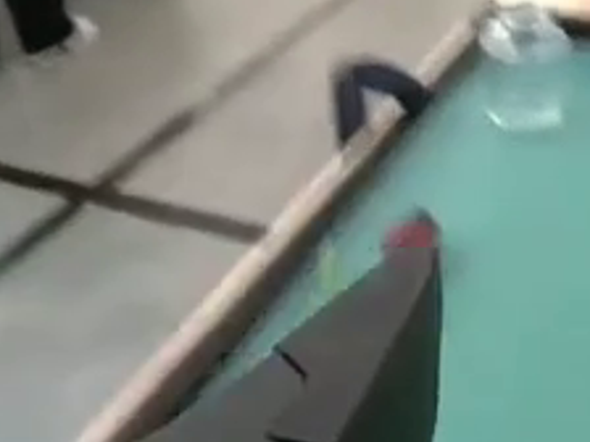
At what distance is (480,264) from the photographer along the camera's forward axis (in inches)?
22.54

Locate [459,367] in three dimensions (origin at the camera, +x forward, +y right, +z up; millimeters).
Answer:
(505, 97, -86)

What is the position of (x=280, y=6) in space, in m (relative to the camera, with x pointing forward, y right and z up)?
(3.211, -0.051, 0.801)

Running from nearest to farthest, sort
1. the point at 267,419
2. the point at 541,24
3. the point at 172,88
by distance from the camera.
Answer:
the point at 267,419, the point at 541,24, the point at 172,88

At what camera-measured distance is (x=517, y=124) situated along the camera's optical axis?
2.284 ft

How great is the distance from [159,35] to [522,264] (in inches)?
107.97

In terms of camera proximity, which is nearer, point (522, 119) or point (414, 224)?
point (414, 224)

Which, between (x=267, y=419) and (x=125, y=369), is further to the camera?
(x=125, y=369)

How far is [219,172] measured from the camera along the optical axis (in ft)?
7.803

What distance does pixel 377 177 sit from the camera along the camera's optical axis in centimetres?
67.2

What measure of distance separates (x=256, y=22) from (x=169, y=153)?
852 mm

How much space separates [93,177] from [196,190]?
31.8cm

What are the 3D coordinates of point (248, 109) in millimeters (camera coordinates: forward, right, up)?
(2621, -130, 337)

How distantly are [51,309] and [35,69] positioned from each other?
129.2 cm

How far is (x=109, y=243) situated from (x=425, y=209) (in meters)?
1.650

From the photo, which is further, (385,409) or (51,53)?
(51,53)

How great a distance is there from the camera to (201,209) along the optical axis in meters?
2.241

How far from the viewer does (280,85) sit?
271.4cm

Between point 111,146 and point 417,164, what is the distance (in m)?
1.997

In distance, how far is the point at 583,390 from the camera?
47.1 cm

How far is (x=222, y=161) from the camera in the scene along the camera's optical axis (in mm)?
2413

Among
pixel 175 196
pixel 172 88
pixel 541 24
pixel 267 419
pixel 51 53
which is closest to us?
pixel 267 419

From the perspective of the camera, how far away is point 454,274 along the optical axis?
1.864 feet
